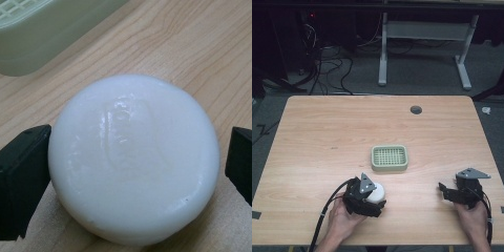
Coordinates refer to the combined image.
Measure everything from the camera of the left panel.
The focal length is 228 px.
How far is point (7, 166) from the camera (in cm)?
6.1
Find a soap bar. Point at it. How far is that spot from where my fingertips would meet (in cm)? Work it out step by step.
Where the fingertips would meet: pixel (138, 139), depth ~ 11.2 cm
Soap bar: pixel (133, 157), depth ~ 7.9 cm
Ahead = object depth - fingertip depth = 7.9 - 11.2 = -3.3 cm
Right of the fingertips ~ -0.5 cm
Down from the fingertips ~ 0.5 cm
Straight-line distance = sqrt(ahead**2 + right**2 + down**2) = sqrt((-3.3)**2 + (-0.5)**2 + 0.5**2) = 3.4 cm
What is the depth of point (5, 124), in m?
0.124
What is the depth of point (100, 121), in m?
0.084
